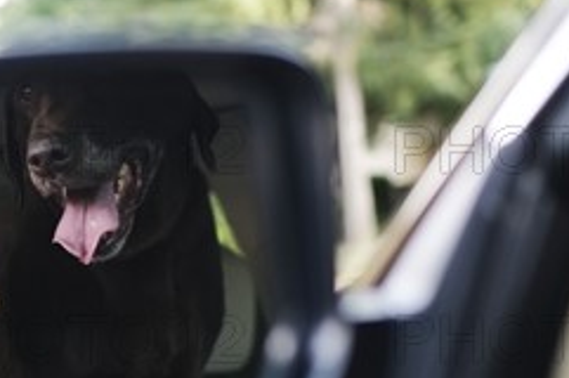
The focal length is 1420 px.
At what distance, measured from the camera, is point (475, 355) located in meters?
1.36

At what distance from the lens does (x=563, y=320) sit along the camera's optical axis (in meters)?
1.32

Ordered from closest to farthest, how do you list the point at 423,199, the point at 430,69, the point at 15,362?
the point at 15,362 < the point at 423,199 < the point at 430,69

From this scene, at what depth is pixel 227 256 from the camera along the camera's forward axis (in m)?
1.34

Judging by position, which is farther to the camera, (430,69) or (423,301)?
(430,69)

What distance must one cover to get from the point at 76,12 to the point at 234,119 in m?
27.1

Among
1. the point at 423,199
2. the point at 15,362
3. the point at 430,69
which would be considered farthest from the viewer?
the point at 430,69

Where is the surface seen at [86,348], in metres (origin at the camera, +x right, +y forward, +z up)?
(-0.17, 1.22, -0.14)

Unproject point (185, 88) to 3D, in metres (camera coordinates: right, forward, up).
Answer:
(-0.09, 1.33, 0.09)

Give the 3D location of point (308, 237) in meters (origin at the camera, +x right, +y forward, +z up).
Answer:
(0.02, 1.40, -0.05)

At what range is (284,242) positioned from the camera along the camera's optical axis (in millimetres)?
1399

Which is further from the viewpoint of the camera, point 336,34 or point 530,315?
point 336,34

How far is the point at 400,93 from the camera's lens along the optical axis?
79.9 ft

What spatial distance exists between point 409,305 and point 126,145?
13.8 inches

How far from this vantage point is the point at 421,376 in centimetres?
139

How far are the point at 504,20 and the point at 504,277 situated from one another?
72.7 ft

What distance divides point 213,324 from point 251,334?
0.16ft

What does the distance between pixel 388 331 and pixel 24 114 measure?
44 centimetres

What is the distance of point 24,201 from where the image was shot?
1.18m

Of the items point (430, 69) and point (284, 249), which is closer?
point (284, 249)

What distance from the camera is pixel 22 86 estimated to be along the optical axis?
1236 millimetres

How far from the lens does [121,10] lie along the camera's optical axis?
1046 inches

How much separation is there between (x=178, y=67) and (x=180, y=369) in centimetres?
28
